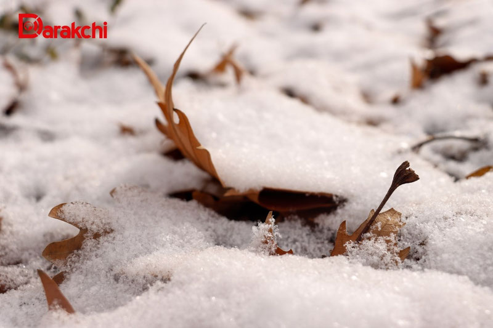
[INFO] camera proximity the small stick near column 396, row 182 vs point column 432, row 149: The small stick near column 396, row 182
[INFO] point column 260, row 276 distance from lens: 211 mm
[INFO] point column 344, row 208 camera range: 265 mm
